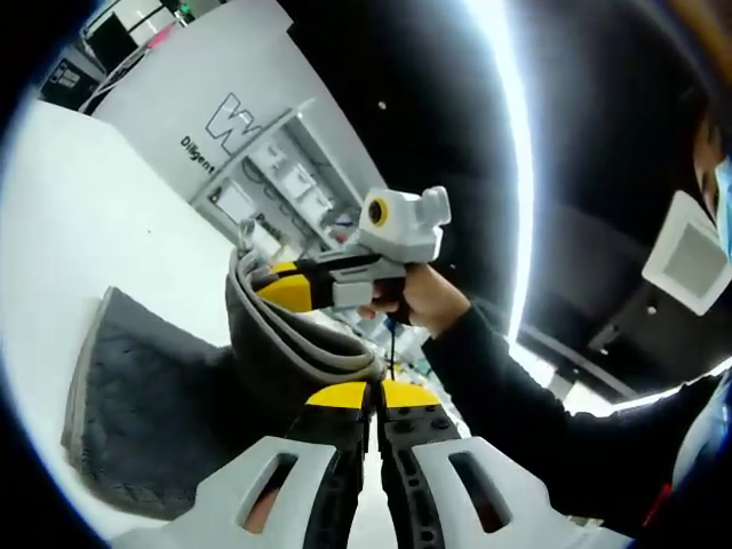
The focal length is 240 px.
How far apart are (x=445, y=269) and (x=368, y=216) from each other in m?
4.913

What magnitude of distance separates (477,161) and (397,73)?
1295 millimetres

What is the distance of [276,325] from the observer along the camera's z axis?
0.150 m

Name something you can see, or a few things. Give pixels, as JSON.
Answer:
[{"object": "white table", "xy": [92, 217]}]

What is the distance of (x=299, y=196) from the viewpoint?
2.174 meters

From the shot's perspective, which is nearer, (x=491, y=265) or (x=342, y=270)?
(x=342, y=270)

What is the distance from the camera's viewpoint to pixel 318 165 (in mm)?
2522

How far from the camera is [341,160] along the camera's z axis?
2.970 metres

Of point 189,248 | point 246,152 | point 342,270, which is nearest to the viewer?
point 342,270

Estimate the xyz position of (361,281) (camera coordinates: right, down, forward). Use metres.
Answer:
(-0.008, 0.008, 0.227)

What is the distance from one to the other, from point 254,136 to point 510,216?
3.185m

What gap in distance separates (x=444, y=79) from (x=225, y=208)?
243.2 centimetres

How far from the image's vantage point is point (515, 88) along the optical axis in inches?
40.94

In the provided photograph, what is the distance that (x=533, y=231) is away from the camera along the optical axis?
2599mm

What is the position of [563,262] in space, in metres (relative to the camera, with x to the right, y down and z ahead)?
(2.622, -0.153, 2.537)

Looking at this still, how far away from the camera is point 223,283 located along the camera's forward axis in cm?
51.5

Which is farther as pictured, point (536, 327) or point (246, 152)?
point (536, 327)

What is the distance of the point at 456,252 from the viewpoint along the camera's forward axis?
4.139 m
